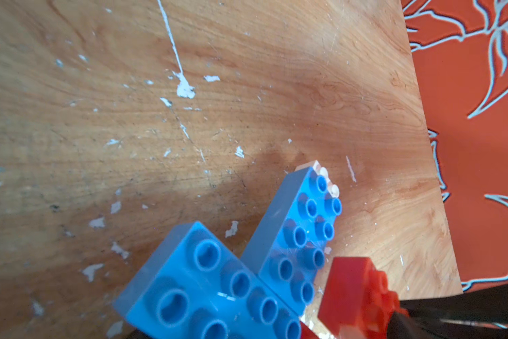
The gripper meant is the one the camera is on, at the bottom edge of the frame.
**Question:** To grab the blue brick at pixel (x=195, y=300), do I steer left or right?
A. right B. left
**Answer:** B

